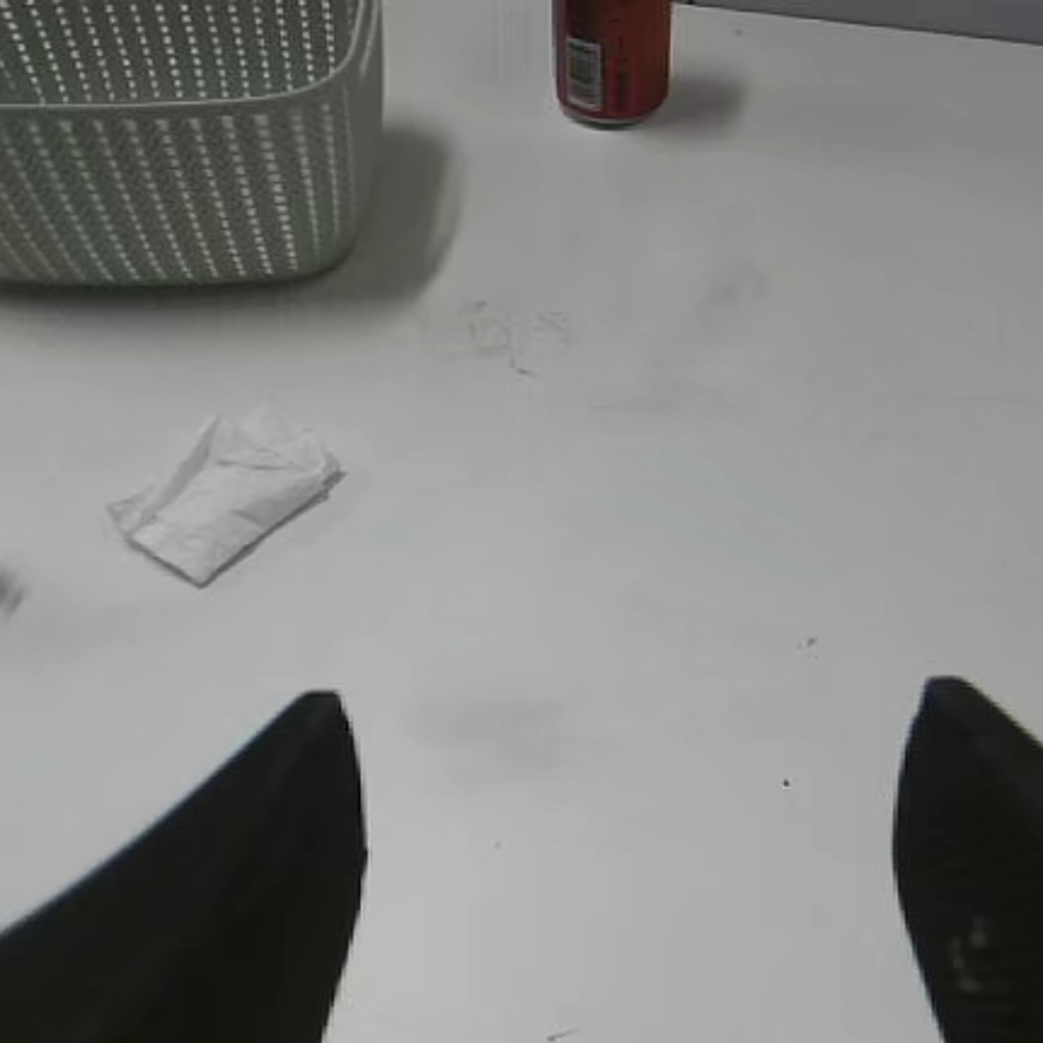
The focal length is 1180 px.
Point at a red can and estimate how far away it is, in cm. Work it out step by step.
Pixel: (608, 56)
Edge pixels: (555, 64), (669, 64)
Size in pixels = 669 - 555 = 114 px
Real size: about 5.3 cm
Depth = focal length * real size / size in pixels = 1180 * 5.3 / 114 = 54.9 cm
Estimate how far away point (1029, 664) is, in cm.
38.2
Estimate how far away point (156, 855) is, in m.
0.087
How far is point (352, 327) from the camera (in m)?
0.477
